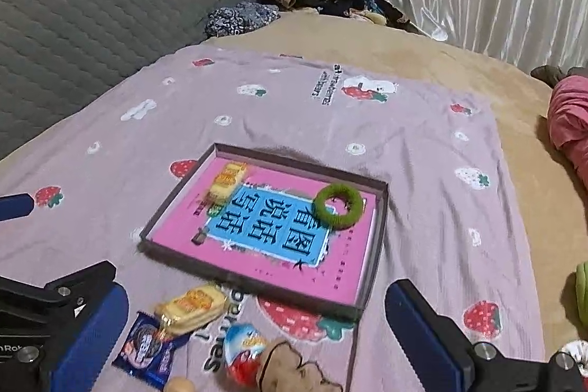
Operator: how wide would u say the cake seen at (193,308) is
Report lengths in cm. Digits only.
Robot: 4.2
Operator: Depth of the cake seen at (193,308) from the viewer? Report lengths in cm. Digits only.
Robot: 33.1
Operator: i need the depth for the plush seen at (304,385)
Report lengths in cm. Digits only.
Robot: 23.6
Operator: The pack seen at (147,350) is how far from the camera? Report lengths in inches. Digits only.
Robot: 11.9
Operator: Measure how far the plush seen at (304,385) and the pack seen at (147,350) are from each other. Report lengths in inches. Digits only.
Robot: 6.7
